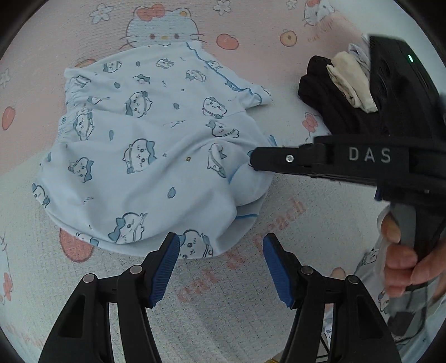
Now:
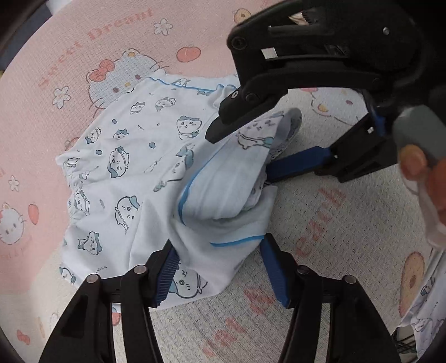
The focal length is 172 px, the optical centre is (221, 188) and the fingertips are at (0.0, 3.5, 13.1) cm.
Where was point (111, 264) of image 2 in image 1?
[101, 197]
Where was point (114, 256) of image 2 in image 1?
[107, 191]
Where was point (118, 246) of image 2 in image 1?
[115, 183]
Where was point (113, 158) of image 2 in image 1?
[135, 98]
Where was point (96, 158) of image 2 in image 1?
[109, 89]
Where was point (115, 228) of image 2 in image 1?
[118, 164]
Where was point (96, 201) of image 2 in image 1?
[104, 130]
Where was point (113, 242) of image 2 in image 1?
[111, 176]
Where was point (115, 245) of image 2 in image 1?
[112, 181]
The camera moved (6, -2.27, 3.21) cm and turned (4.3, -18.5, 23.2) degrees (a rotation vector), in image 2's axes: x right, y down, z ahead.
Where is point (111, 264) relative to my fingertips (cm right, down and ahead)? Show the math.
Same point in image 1: (101, 197)
Lens distortion: too large to triangulate
Depth by eye ~ 13.7 cm
Right of the camera ~ -11.1 cm
Down from the camera ~ 7.7 cm
Offset = (right, down, depth) - fingertips = (-11.1, 7.7, 13.7) - (0.0, 3.5, 13.1) = (-11.1, 4.2, 0.6) cm
If I closed now, would that point be between the fingertips? no
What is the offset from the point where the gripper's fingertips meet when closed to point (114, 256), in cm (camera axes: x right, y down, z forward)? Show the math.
Same point in image 1: (107, 191)
Lens distortion: too large to triangulate
Depth by eye ~ 14.1 cm
Right of the camera ~ -10.9 cm
Down from the camera ~ 6.9 cm
Offset = (right, down, depth) - fingertips = (-10.9, 6.9, 14.1) - (0.0, 3.5, 13.1) = (-10.9, 3.4, 1.0) cm
If I closed now, would that point be between the fingertips? no
